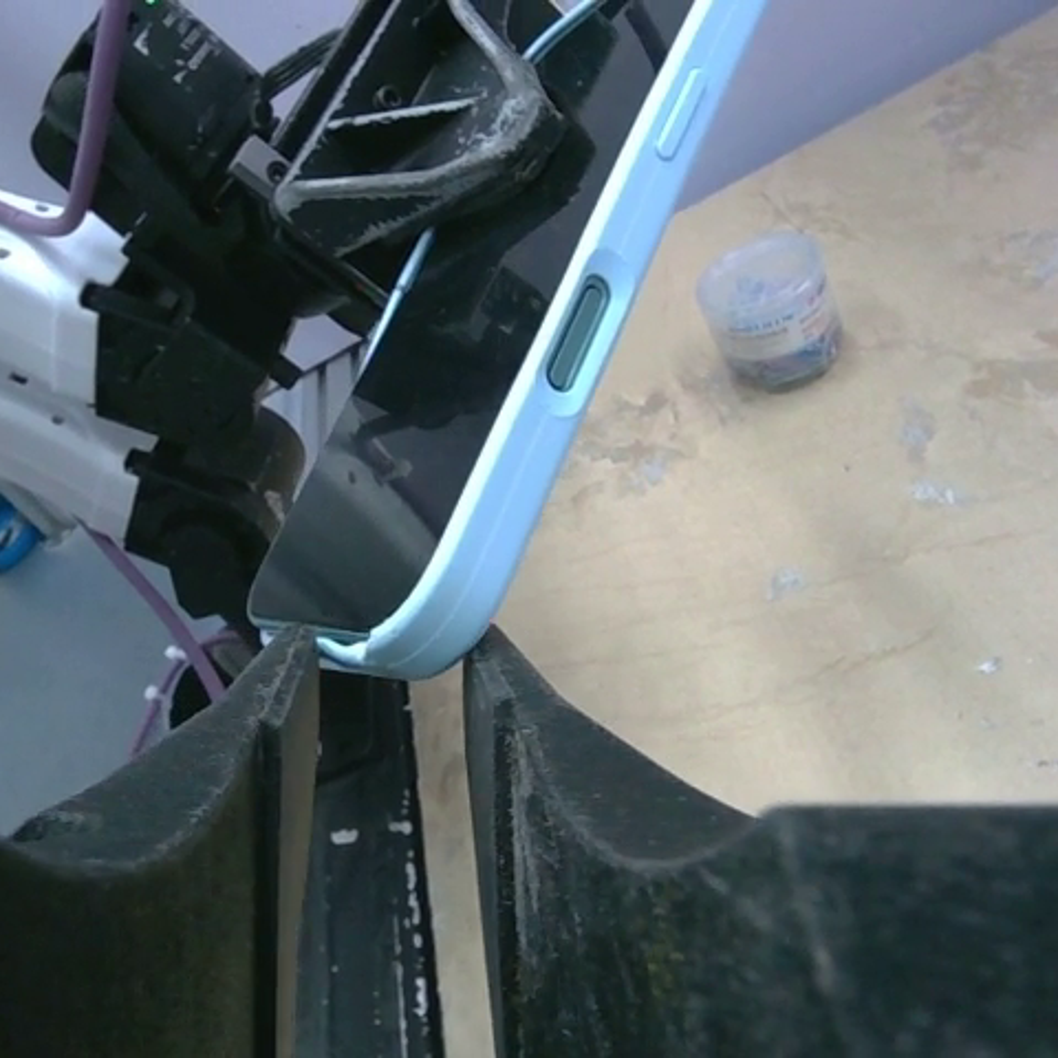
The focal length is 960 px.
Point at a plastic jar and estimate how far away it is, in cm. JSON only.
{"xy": [763, 292], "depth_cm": 44.5}
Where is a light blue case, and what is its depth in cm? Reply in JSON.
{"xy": [433, 629], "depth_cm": 12.5}
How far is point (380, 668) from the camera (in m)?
0.132
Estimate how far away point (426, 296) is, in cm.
18.8
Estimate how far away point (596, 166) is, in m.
0.150
